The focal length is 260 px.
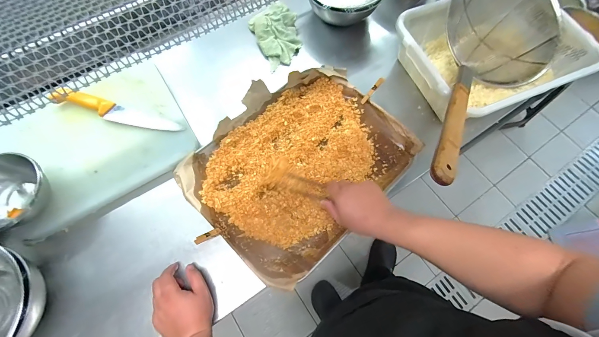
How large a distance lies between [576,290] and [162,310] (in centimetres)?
58.7

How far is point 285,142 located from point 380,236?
315mm

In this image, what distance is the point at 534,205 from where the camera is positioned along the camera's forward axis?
5.317ft

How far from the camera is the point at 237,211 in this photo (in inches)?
22.26

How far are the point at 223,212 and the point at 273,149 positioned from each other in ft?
0.611

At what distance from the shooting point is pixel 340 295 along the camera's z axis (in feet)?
4.510

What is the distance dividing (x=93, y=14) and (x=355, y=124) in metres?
0.527

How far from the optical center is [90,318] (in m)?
0.526

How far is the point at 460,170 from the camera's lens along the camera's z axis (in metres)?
1.677

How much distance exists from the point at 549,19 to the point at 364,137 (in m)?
0.617

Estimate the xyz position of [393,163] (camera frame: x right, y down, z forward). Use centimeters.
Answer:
(22.3, -1.1, 62.7)

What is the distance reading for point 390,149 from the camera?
64.2 cm

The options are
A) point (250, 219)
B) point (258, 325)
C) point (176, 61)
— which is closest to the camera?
point (250, 219)

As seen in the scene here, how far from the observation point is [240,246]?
546 millimetres

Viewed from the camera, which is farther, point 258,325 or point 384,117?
point 258,325

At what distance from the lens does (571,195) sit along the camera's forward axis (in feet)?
5.563

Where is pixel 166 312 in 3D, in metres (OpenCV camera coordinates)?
(-0.234, 0.253, 0.465)

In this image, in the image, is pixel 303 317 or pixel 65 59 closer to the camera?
pixel 65 59

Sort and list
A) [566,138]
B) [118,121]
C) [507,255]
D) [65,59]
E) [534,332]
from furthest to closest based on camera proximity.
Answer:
[566,138]
[118,121]
[507,255]
[65,59]
[534,332]

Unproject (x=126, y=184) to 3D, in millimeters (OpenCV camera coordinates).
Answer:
(-403, 38, 617)

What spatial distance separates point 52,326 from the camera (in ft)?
1.688

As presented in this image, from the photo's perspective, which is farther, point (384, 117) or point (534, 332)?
point (384, 117)

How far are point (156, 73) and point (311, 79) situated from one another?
1.398 feet
